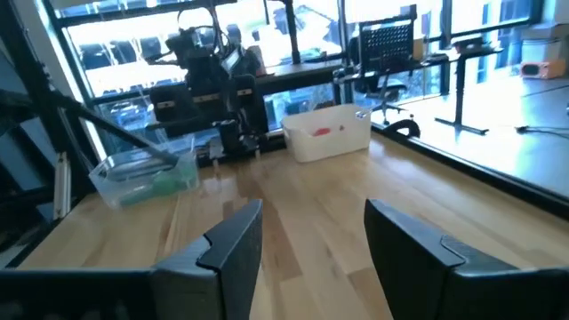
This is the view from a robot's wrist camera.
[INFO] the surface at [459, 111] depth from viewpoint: 130 in
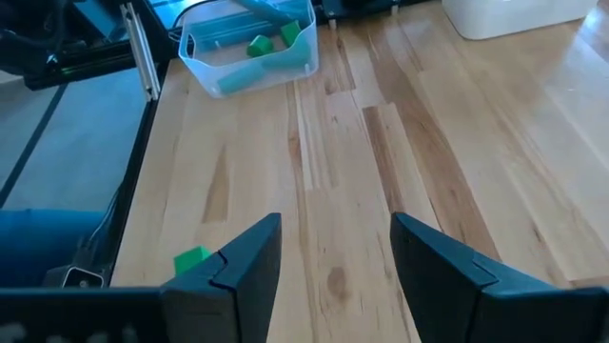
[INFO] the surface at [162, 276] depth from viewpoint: 13 in
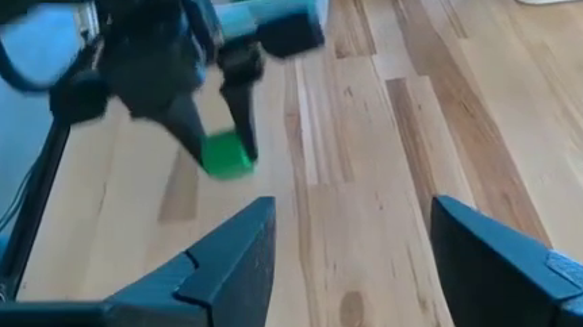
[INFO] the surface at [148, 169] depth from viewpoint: 16 in
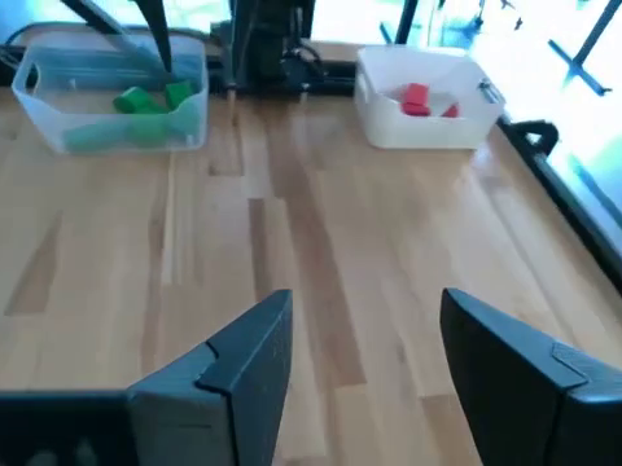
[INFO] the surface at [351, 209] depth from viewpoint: 20 in
